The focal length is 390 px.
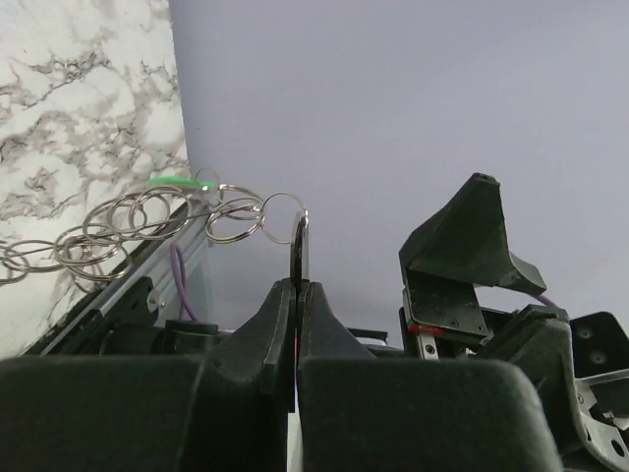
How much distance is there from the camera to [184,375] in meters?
0.036

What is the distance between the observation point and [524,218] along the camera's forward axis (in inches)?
23.39

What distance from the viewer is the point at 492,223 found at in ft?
0.683

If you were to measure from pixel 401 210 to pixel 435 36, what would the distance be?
0.813 feet

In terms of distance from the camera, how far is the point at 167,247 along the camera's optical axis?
0.544m

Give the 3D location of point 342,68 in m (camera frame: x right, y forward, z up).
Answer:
(0.034, 0.529, 0.238)

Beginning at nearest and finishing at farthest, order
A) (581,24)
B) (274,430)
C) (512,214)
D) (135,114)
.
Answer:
(274,430) → (135,114) → (581,24) → (512,214)

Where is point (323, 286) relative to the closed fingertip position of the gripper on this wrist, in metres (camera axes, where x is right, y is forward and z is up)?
(0.018, 0.549, -0.064)

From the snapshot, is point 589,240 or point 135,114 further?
point 589,240

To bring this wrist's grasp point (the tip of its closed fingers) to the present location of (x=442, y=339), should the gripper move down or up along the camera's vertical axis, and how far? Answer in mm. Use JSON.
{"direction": "down", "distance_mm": 40}

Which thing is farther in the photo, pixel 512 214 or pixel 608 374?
pixel 512 214

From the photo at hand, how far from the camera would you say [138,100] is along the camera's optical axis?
0.438 metres

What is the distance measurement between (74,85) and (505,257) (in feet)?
1.240

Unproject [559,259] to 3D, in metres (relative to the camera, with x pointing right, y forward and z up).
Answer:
(0.391, 0.617, -0.030)

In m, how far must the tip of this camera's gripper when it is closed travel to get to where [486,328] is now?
0.138

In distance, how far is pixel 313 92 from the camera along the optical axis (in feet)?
1.797

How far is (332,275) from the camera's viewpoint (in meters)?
0.686

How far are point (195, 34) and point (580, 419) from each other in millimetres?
580

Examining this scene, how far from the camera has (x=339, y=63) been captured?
52.6 centimetres

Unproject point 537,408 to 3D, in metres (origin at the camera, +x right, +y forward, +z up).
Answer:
(0.019, 0.032, -0.014)

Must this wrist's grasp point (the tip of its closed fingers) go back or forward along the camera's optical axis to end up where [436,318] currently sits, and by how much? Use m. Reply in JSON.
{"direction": "forward", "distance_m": 0.075}

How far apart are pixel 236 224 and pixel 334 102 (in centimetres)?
26.1

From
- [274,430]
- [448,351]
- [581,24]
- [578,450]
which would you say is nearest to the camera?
[274,430]

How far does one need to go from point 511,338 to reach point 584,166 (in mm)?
536

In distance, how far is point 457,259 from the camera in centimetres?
23.0

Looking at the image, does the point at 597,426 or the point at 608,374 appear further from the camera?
the point at 608,374

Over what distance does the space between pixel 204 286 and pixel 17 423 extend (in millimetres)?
696
